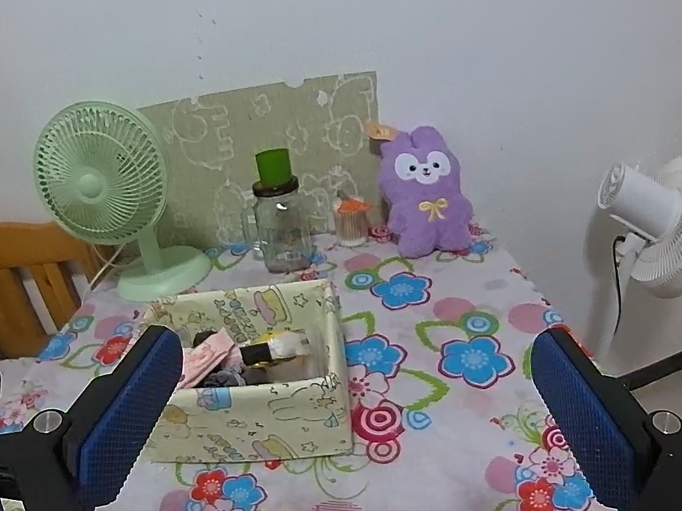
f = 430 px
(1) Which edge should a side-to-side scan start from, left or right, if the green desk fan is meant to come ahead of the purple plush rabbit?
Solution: left
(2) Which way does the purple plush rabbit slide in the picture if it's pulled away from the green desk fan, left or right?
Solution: right
